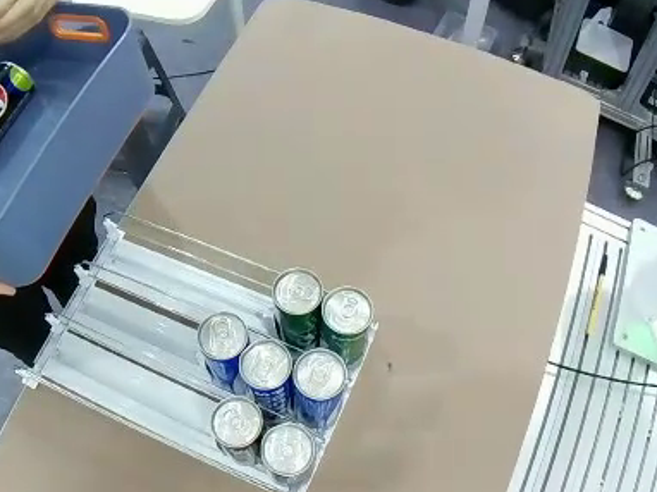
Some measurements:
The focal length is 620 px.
How wide is the blue can at <265, 362>, so I know how far to open the claw? Use centimetres. No need to be exact. Use a full sentence. -> The estimated width of the blue can at <265, 362> is 4 centimeters.
Out of the blue can at <265, 362> and the blue rectangular plastic tub, which one is the farther away? Use a full sentence. -> As for the blue can at <265, 362> and the blue rectangular plastic tub, the farther away is the blue can.
